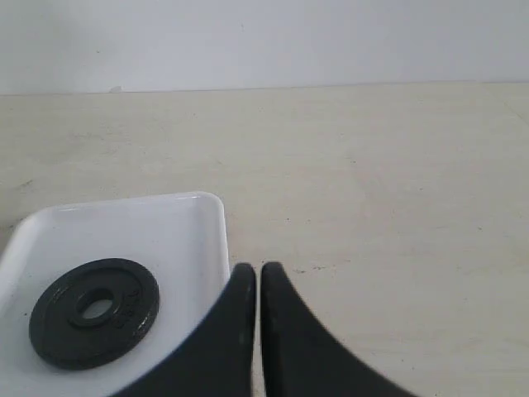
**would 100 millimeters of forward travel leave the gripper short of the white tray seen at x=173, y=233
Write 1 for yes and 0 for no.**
1

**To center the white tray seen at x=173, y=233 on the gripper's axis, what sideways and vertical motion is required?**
8.1 centimeters left / 10.8 centimeters down

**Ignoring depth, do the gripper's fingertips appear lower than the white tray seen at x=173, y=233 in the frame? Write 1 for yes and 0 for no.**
1

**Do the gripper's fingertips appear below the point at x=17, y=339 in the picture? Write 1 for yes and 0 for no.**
0

